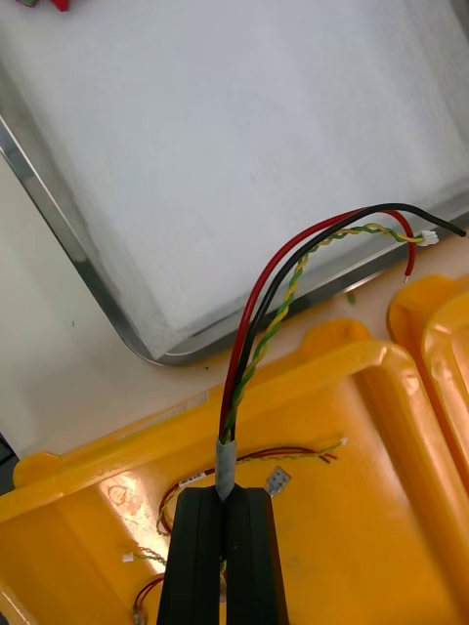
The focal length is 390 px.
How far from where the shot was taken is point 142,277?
248 mm

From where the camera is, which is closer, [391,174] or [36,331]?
[391,174]

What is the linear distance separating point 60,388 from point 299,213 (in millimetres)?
210

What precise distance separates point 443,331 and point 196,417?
0.136 metres

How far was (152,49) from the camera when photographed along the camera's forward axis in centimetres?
21.9

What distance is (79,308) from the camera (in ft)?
0.878

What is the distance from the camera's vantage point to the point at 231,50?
0.218 metres

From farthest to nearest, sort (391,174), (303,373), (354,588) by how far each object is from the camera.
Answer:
1. (354,588)
2. (391,174)
3. (303,373)

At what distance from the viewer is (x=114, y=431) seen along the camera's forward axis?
0.957 ft

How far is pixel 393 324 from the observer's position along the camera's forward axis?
255mm

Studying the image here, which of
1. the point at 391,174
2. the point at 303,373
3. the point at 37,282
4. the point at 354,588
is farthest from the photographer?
the point at 354,588

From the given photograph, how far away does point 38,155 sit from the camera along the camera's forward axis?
8.95 inches

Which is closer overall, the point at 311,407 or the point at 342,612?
the point at 311,407

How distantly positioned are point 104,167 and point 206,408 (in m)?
0.158

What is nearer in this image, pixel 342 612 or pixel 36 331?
pixel 36 331

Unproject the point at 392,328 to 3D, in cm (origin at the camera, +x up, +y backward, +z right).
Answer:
(-1.1, -25.8, 11.1)

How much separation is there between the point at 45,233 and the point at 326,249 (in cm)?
18.4

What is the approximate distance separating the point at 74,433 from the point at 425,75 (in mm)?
332

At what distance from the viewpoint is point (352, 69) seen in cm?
21.8

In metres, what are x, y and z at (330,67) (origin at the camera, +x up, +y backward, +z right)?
(0.140, -0.218, 0.060)

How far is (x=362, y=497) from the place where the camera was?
295mm

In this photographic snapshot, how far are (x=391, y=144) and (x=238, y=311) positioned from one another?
136 mm

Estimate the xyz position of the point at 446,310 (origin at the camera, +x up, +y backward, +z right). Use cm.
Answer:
(0.1, -19.1, 11.0)
